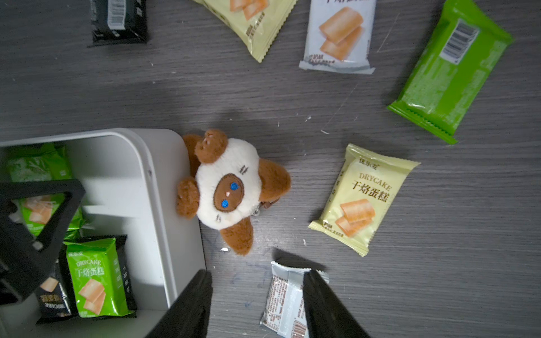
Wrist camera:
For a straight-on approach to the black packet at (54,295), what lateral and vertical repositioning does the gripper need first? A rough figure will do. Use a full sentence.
Pointing the fingers straight at the black packet at (54,295) calls for a shift of 21 centimeters left and 10 centimeters down.
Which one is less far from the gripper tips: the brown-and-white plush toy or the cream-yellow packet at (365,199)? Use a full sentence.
Of the cream-yellow packet at (365,199) and the brown-and-white plush toy, the fingertips are closer to the brown-and-white plush toy.
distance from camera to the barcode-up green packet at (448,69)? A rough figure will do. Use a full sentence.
The barcode-up green packet at (448,69) has a depth from the camera of 13 centimeters.
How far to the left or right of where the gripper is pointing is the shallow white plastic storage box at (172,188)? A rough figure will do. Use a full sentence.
The lateral shift required before the jaws line up with the shallow white plastic storage box is 7 centimeters left.
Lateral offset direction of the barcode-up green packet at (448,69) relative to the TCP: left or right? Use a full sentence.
For alignment with the barcode-up green packet at (448,69), the direction of travel is right.
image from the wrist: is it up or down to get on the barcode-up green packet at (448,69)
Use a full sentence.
Seen from the hand camera, aiming at the barcode-up green packet at (448,69) calls for a shift up.
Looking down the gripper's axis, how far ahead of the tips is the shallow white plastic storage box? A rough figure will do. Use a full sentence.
The gripper's remaining advance to be level with the shallow white plastic storage box is 7 centimeters.
